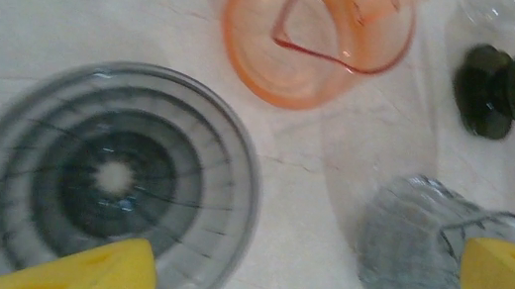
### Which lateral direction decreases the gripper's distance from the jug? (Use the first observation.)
Right.

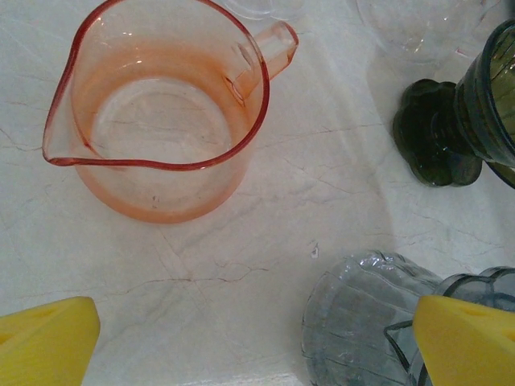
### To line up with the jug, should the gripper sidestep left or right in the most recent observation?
Left.

